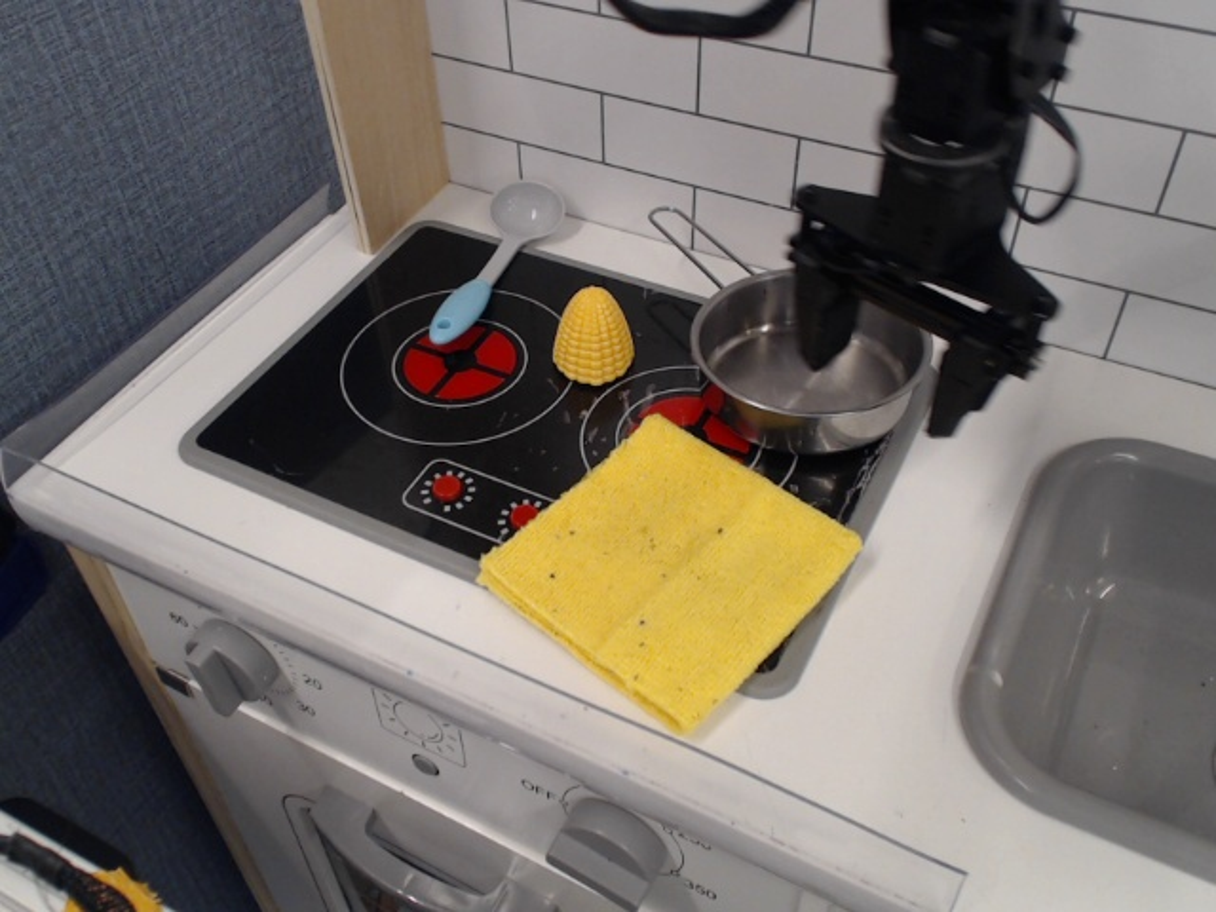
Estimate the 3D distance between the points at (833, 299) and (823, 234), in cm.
2.6
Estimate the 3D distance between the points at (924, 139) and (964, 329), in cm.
6.9
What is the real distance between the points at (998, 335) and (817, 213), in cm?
7.7
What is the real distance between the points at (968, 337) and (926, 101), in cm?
8.0
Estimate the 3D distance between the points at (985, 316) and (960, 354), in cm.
1.5
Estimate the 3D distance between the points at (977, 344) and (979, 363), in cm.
0.7
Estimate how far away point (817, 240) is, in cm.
42.3
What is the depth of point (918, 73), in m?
0.35
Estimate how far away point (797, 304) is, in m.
0.44
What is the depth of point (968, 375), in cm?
39.3
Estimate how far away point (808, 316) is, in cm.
43.5
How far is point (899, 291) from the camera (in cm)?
40.9
